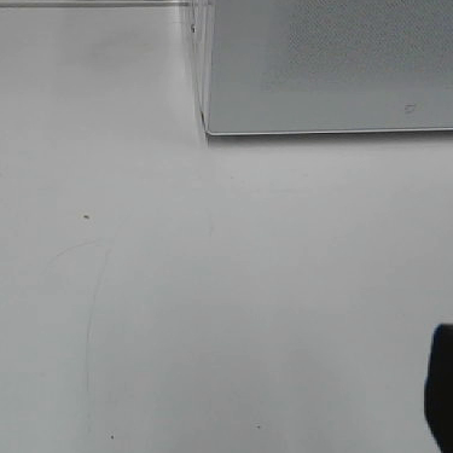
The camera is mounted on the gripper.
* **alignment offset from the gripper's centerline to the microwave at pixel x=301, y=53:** right 96mm / up 41mm
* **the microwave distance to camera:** 482mm
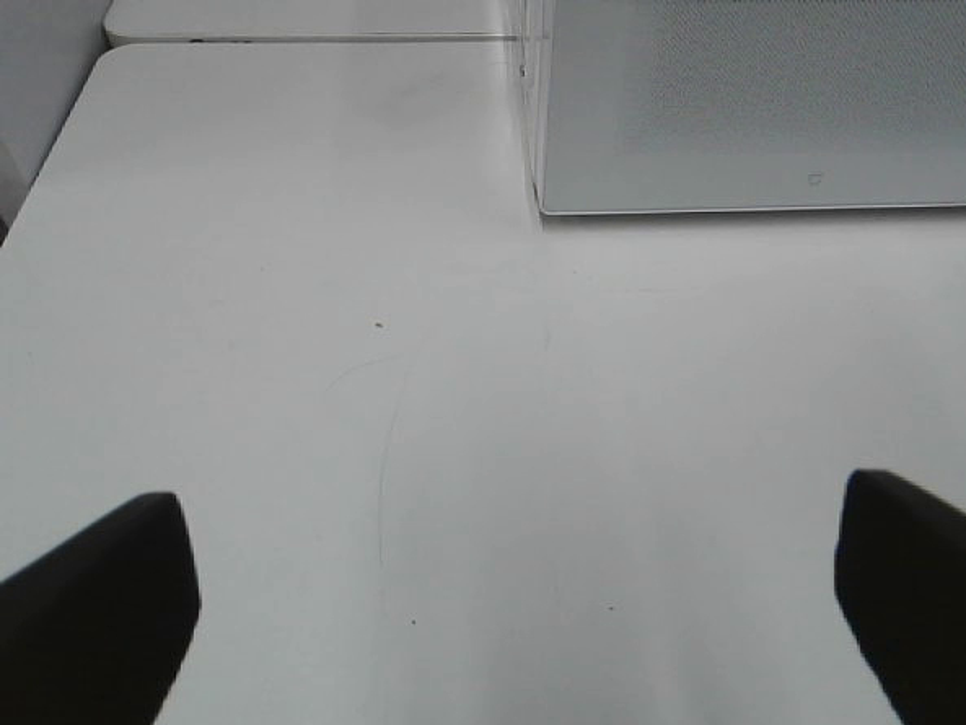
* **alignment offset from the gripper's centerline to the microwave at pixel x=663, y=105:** right 90mm / up 42mm
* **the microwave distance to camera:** 468mm
